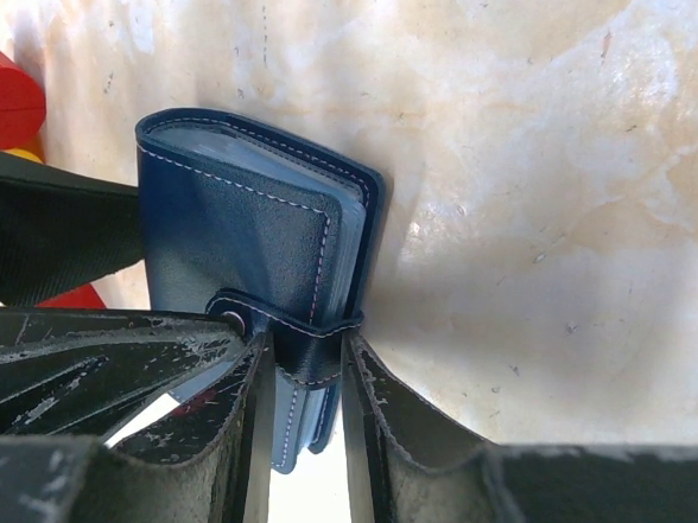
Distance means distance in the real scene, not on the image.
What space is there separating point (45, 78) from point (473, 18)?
0.201 metres

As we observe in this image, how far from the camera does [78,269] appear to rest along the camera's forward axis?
0.547 feet

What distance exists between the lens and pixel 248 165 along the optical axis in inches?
5.13

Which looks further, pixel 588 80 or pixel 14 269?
pixel 14 269

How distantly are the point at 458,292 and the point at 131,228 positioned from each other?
10.6cm

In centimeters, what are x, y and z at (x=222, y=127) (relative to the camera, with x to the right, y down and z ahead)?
(-3.7, -3.9, 14.8)

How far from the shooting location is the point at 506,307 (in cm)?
12.2

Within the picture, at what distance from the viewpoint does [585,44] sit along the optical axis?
0.097m

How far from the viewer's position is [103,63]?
19.3 centimetres

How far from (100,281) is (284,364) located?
0.147 meters

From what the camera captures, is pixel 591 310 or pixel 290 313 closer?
pixel 591 310

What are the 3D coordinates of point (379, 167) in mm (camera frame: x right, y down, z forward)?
(8, -24, 132)

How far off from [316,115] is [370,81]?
2.0cm

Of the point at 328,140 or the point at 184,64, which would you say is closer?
the point at 328,140

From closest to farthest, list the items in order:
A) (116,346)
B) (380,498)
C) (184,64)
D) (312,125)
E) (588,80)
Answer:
(380,498) → (588,80) → (116,346) → (312,125) → (184,64)

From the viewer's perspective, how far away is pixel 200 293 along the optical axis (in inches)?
6.04

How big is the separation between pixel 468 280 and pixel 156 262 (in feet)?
0.309

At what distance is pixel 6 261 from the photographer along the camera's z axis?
15.3 centimetres

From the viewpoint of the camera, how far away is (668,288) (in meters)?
0.101

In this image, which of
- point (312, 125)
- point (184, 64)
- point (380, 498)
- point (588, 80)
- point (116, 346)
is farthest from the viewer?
point (184, 64)

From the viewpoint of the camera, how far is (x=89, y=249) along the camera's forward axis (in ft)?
0.536

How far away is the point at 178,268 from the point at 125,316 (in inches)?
1.28

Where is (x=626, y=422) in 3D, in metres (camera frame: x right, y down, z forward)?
(0.060, 0.035, 0.113)
